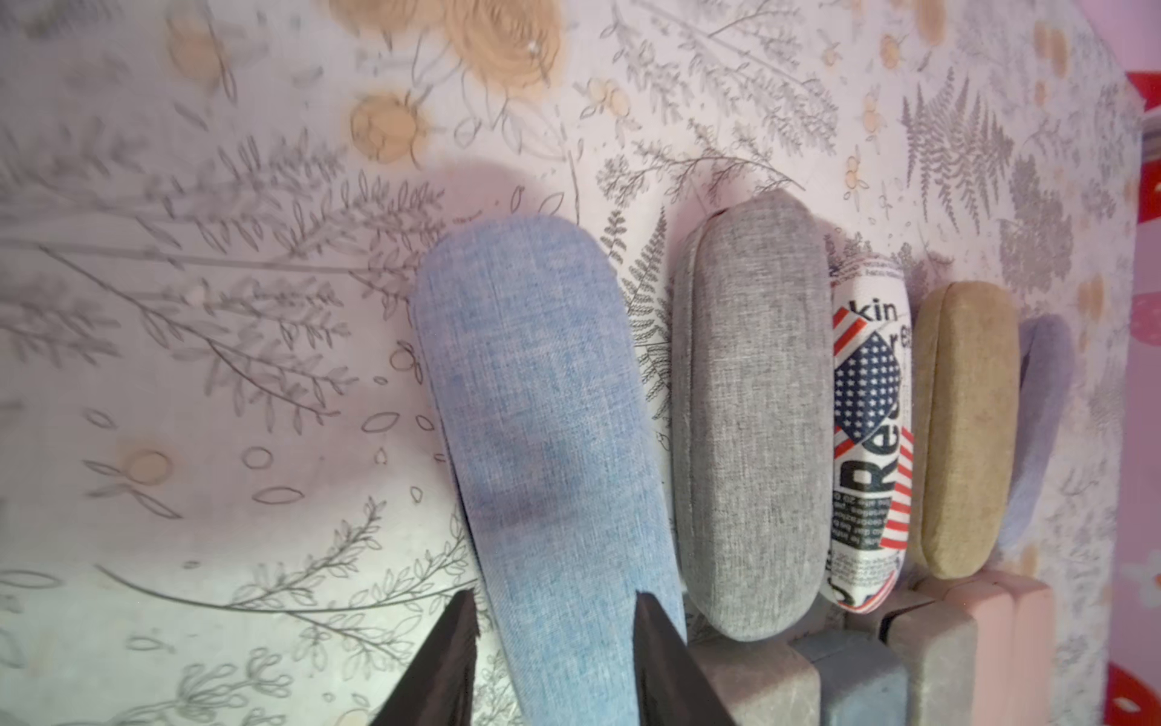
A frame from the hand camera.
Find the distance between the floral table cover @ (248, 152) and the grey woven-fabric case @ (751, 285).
Just about 160 mm.
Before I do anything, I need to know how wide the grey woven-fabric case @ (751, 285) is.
I'd say 60 mm.
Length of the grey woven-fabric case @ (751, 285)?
Approximately 158 mm.
